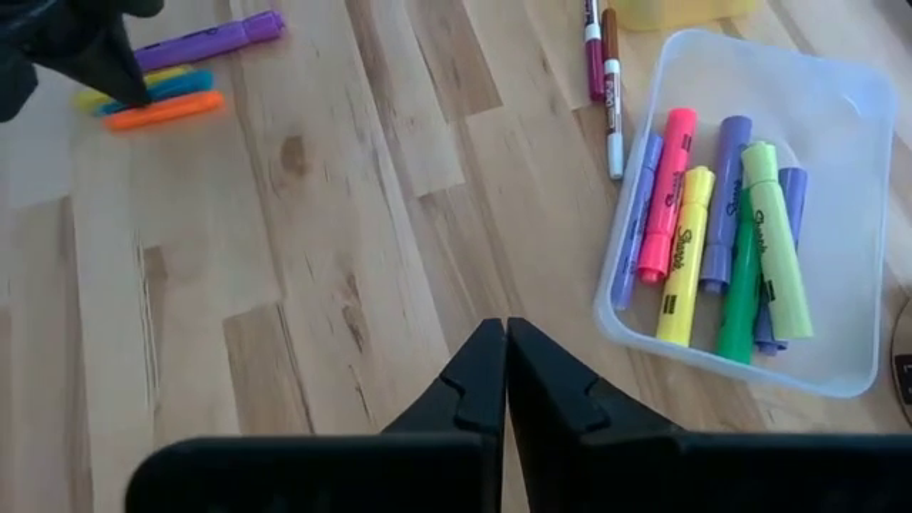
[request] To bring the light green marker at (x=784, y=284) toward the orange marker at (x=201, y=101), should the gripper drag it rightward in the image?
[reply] no
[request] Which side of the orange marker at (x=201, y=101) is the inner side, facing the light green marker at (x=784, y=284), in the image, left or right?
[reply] right
